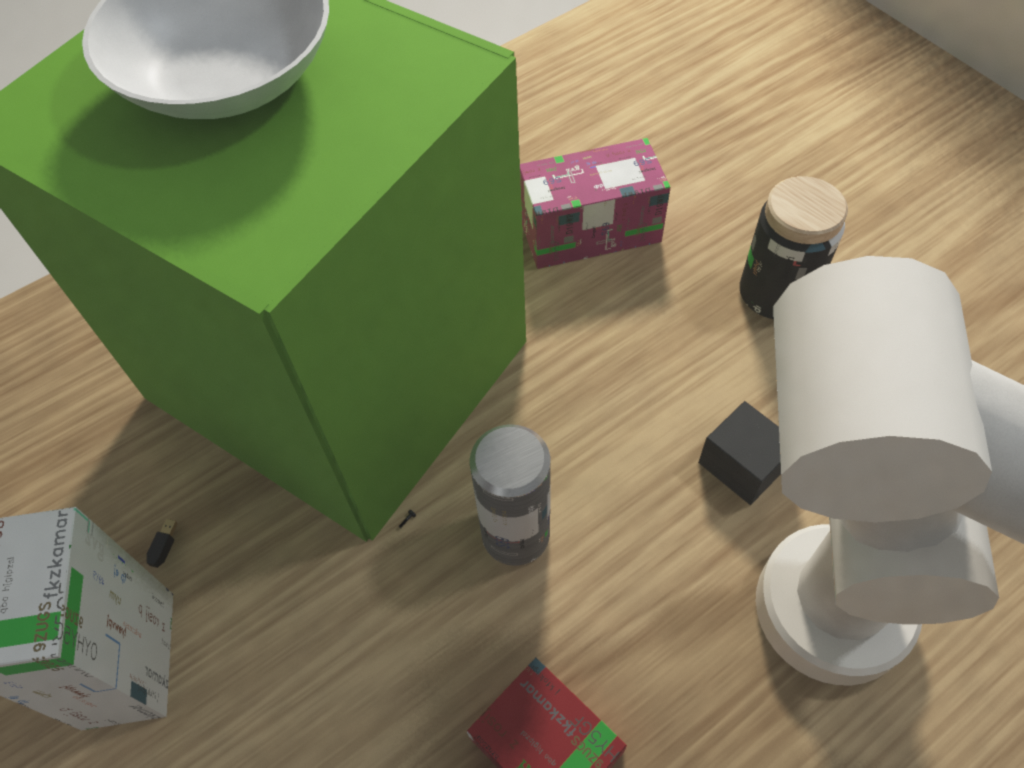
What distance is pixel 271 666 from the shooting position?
645 mm

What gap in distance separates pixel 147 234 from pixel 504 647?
0.375 meters

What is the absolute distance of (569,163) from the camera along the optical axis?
2.613 feet

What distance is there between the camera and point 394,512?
70.5 cm

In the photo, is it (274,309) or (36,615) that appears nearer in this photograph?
(274,309)

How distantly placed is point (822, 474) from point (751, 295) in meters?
0.424

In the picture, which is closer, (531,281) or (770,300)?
(770,300)

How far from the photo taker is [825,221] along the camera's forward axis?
69.4 centimetres

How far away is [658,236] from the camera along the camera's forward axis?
2.729 feet

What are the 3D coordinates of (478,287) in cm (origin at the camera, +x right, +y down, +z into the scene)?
(-2.4, -7.0, 64.1)

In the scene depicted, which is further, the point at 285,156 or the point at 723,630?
the point at 723,630

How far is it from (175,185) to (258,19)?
0.435 feet

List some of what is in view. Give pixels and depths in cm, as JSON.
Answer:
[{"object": "plug", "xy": [161, 544], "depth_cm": 68.4}]

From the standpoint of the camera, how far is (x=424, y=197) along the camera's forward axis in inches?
20.23

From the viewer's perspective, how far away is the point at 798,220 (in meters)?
0.695

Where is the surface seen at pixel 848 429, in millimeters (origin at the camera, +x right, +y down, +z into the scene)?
(134, 18, 354)

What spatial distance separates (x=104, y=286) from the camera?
1.853 feet

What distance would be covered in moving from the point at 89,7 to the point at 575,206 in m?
2.256
